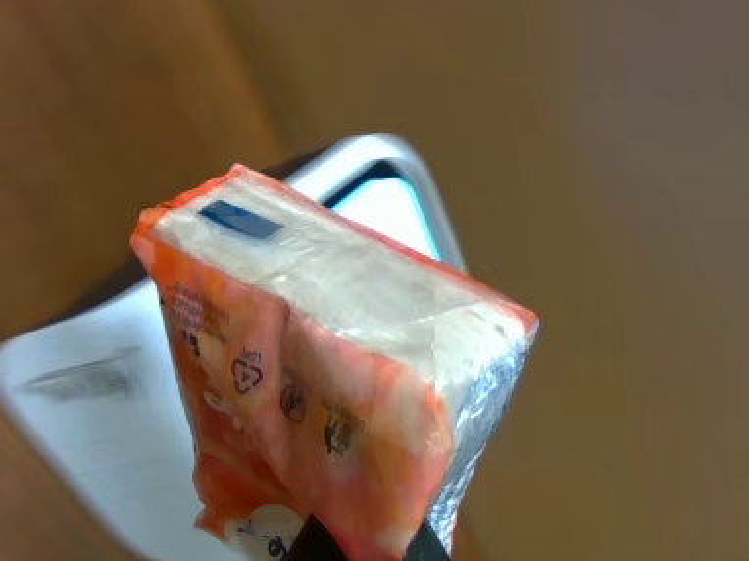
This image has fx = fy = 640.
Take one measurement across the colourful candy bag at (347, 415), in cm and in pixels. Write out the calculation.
Actual span: about 4.5 cm
Edge pixels: (167, 326), (470, 476)
Span in pixels = sqrt((470 - 167)^2 + (476 - 326)^2) = 338 px
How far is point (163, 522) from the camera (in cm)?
17.9
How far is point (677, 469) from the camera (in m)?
0.329
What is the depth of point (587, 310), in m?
0.296
